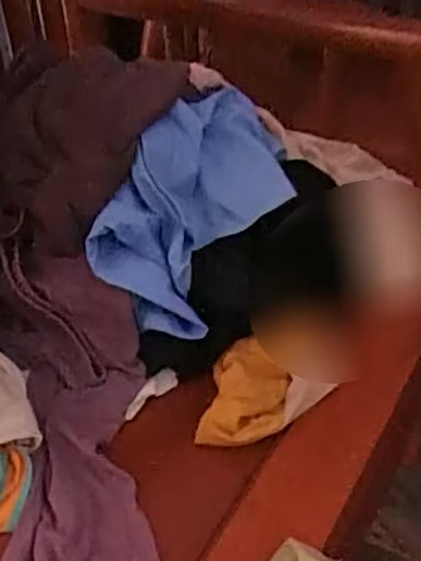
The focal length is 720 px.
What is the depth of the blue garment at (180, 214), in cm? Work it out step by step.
Opposite edges: (265, 126), (137, 326)
Physical span ~ 22.7 cm
Apparent span = sqrt((265 - 137)**2 + (326 - 126)**2) = 237 px
Depth = focal length * physical span / apparent span = 720 * 22.7 / 237 = 69.0 cm
